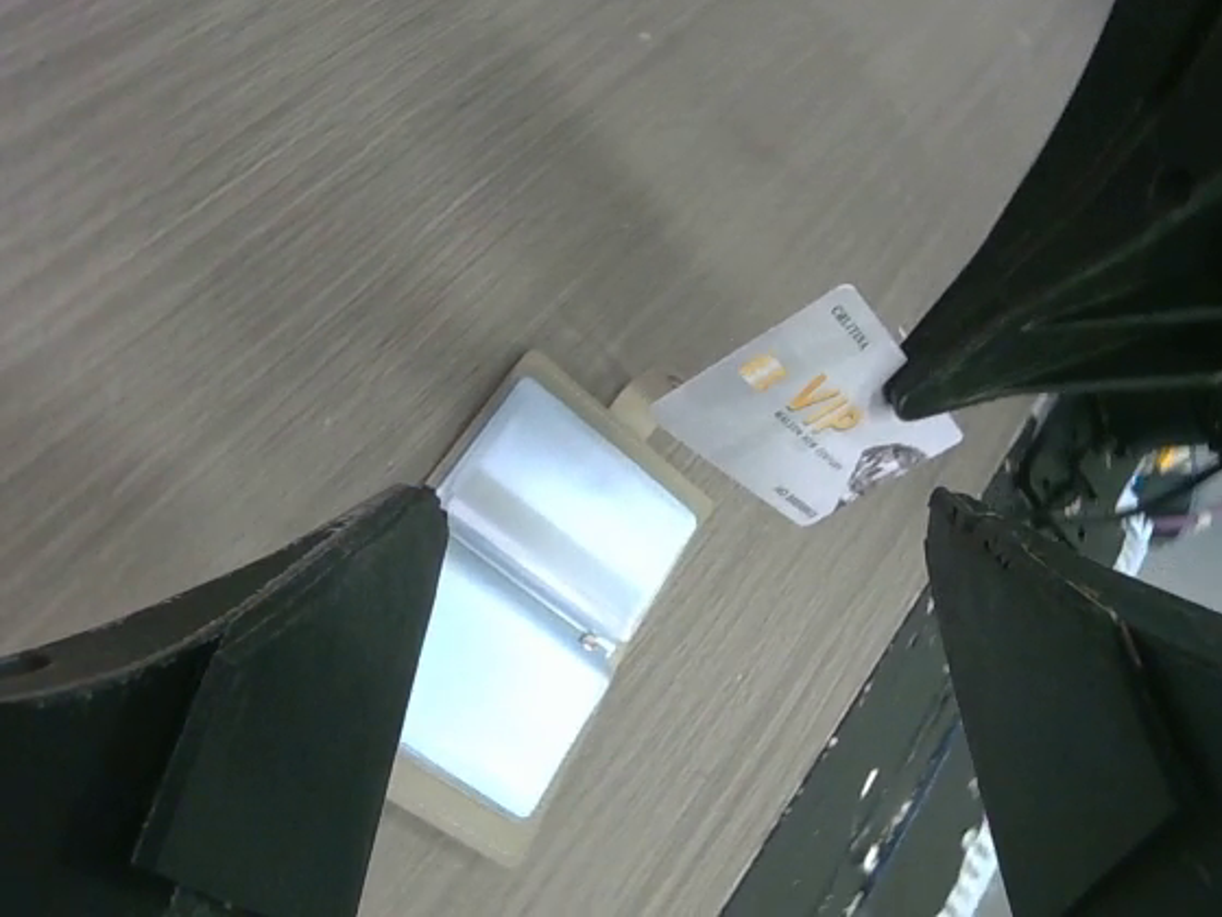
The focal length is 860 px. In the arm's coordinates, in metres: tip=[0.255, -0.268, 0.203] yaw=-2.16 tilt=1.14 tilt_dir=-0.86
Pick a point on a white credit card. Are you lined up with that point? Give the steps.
White credit card: pixel (793, 415)
Where the gripper would land, going straight down: (423, 533)
Gap right in the image ~ 0.051 m
Gap up in the image ~ 0.024 m
Image right, in the arm's axes = (cos(yaw), sin(yaw)) = (cos(-2.16), sin(-2.16)) = (-0.556, -0.831)
Image up, in the arm's axes = (-sin(yaw), cos(yaw)) = (0.831, -0.556)
Move = gap right * image right + gap up * image up = 0.051 * (-0.556, -0.831) + 0.024 * (0.831, -0.556) = (-0.008, -0.056) m
Target = tip + move = (0.255, -0.268) + (-0.008, -0.056) = (0.247, -0.324) m
Length of the move = sqrt((-0.008)**2 + (-0.056)**2) = 0.057 m
Lined up (within 0.02 m)? 0.057 >= 0.02, so no
